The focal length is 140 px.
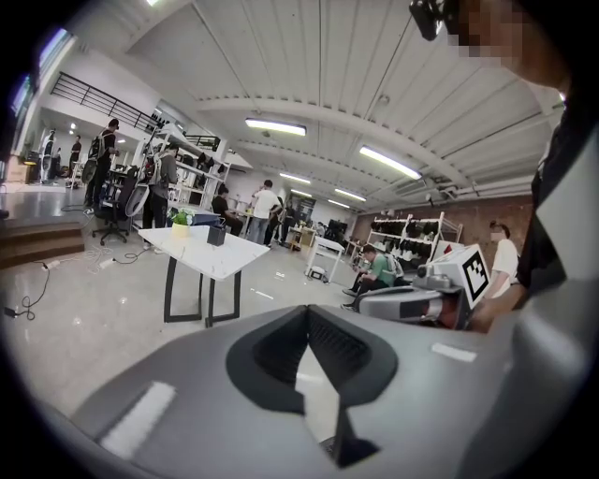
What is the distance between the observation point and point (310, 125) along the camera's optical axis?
2.34m

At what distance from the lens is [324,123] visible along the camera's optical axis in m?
2.15

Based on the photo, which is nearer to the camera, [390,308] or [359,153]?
[390,308]

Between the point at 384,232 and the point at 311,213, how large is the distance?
2569mm

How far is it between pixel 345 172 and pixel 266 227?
2.76 m

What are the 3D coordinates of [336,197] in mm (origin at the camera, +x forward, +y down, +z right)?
(4981, -1473, 1276)

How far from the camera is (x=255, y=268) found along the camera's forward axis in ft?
8.01

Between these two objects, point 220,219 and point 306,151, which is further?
point 306,151

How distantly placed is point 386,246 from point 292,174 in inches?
152.27

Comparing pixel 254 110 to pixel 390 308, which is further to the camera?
pixel 254 110

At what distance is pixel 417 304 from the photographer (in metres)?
0.13

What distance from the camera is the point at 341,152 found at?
2993mm

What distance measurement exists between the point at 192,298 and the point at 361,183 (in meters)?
5.04

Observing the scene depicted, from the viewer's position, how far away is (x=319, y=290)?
240.4cm

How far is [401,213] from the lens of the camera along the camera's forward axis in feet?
11.74

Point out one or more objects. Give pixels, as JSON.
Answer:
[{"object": "white ribbed ceiling", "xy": [318, 56]}, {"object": "red brick wall", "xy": [486, 210]}]

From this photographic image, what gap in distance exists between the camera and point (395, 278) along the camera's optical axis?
192.9cm

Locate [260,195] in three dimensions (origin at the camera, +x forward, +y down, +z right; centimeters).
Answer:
(309.5, -98.8, -93.9)
